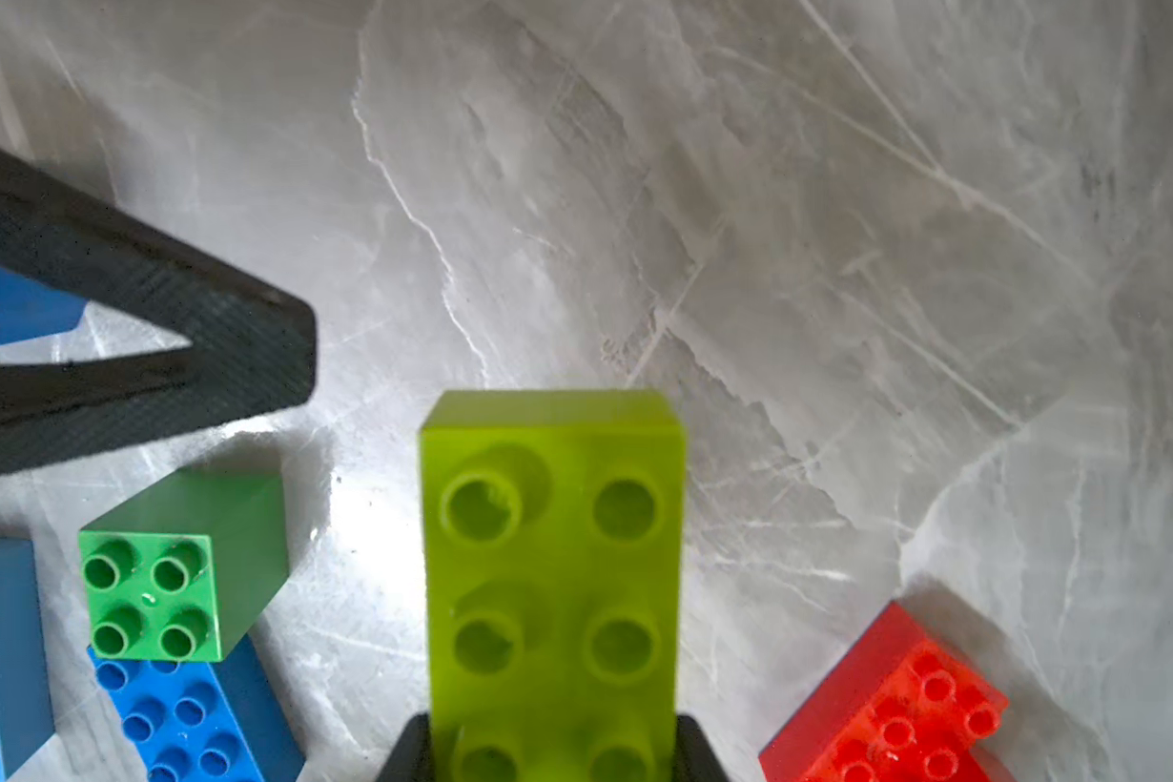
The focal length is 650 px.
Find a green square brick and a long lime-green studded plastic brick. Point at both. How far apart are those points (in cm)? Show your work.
Green square brick: pixel (184, 557), depth ≈ 14.8 cm
Long lime-green studded plastic brick: pixel (552, 473), depth ≈ 7.5 cm
Offset across the image ≈ 8.9 cm
Depth offset = 14.8 - 7.5 = 7.3 cm
Total distance = √(offset across the image² + depth offset²) = √(8.9² + 7.3²) = 11.5 cm
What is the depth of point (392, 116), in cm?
16.6
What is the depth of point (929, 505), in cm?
18.6
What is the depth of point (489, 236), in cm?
17.2
